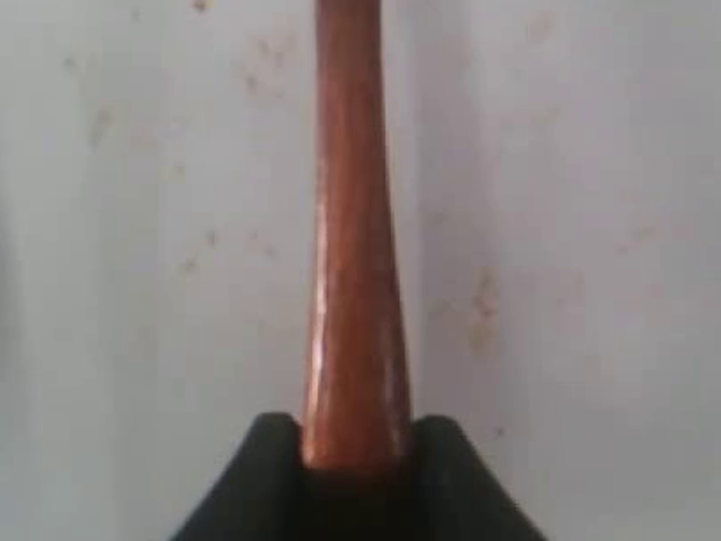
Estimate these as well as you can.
what's the real distance the surface at x=156, y=507 to the surface at x=143, y=279
Answer in centimetres. Round it. Write numbers in words.
=> Four centimetres.
Find out if the surface at x=156, y=507 is farther than 10 centimetres from the camera
Write 1 for yes and 0 for no.
=> 1
Depth of the surface at x=429, y=304 from the viewer? Answer in centimetres. Round it. Write numbers in words.
=> Fifteen centimetres.
Find out if the surface at x=31, y=224 is farther than 10 centimetres from the camera
Write 1 for yes and 0 for no.
=> 1
